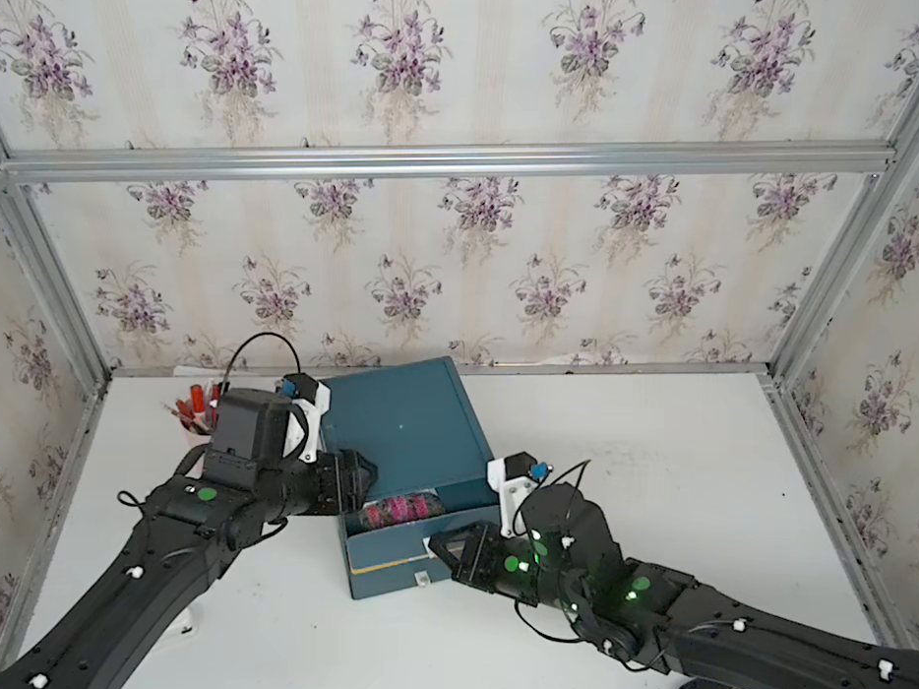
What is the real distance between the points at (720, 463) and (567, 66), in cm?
61.1
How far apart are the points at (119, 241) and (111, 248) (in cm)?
1.8
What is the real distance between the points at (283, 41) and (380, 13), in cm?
12.2
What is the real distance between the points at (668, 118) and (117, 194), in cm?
76.0
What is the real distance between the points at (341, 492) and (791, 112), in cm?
78.2
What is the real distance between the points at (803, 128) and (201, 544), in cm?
94.1
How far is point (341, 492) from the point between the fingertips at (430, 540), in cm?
13.2
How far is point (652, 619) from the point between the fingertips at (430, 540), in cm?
27.9
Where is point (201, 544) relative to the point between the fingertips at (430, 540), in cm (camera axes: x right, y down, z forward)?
-17.9, -3.3, -24.9
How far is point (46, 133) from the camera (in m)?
0.935
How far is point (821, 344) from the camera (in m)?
1.179
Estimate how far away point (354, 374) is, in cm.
90.6
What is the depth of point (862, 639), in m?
0.934
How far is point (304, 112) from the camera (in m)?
0.936
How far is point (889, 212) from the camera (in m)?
1.009
